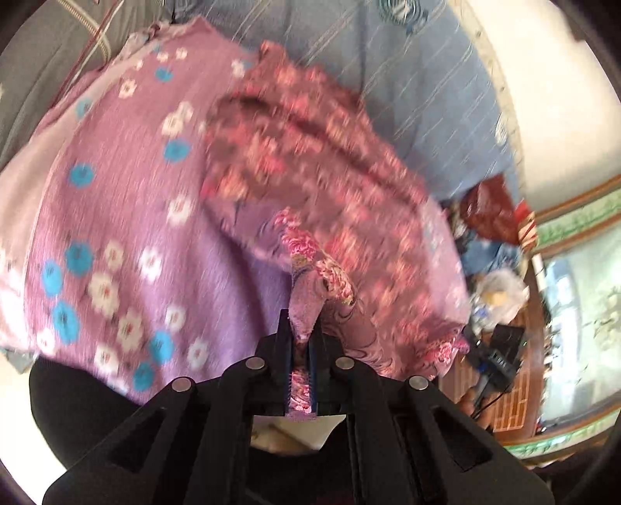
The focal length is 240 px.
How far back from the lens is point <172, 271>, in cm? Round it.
14

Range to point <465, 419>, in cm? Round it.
5

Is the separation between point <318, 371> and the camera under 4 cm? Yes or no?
No.

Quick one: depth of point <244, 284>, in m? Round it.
0.17

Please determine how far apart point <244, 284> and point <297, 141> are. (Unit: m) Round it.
0.17

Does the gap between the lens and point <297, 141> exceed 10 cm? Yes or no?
Yes.

